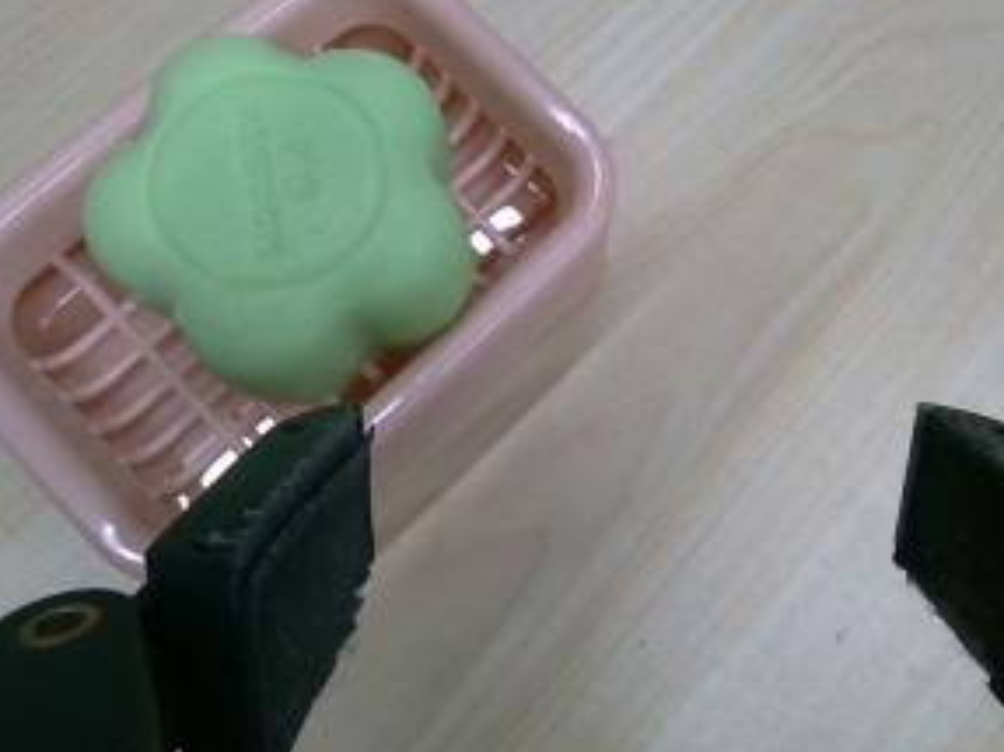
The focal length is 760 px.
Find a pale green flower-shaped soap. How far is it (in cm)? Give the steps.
Location: (274, 218)
Endpoints: (157, 82), (436, 332)
Size in pixels = √((436 - 157)² + (332 - 82)²) = 375 px
Physical size ≈ 6.3 cm
Depth = focal length · physical size / size in pixels = 760 · 6.3 / 375 = 12.8 cm
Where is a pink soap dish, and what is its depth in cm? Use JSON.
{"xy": [71, 369], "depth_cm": 15.1}
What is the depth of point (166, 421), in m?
0.152
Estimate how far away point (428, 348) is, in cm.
14.2
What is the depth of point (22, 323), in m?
0.149
